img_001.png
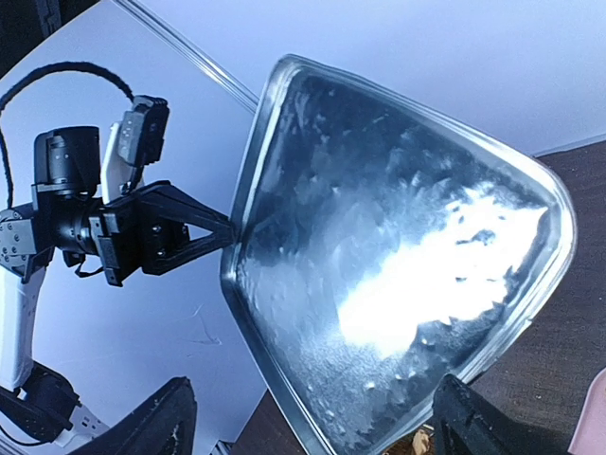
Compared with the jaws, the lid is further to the right in the image.
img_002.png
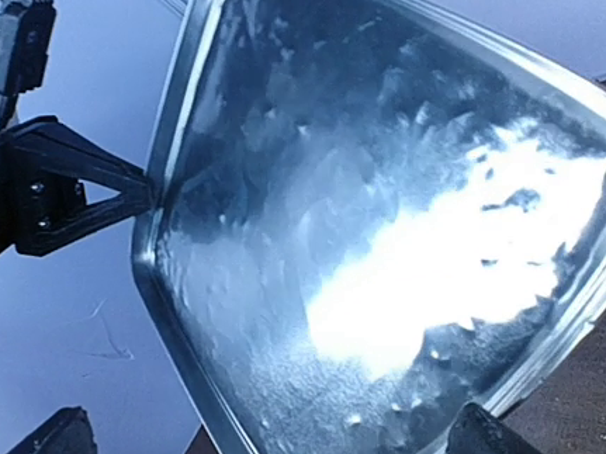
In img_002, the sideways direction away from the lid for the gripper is left.
